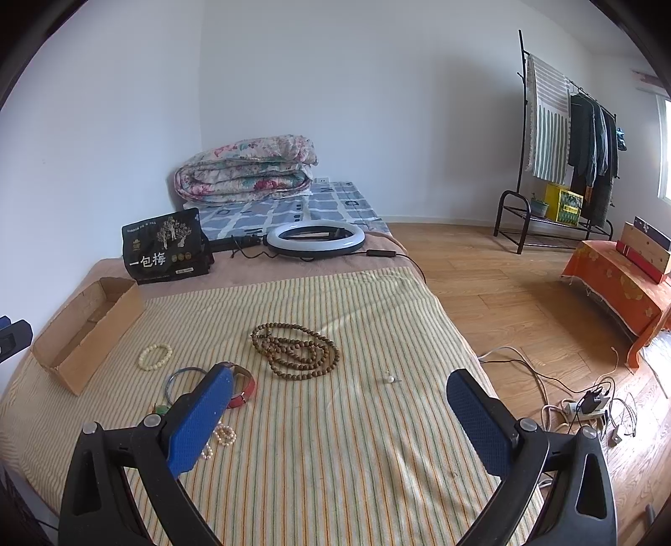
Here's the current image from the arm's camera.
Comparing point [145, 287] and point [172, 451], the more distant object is point [145, 287].
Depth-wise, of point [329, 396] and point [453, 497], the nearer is point [453, 497].
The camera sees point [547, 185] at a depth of 56in.
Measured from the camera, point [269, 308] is 17in away.
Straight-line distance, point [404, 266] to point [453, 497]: 19in.
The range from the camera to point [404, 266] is 22in.
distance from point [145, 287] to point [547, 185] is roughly 97in
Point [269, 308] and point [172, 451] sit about 15in from each other.
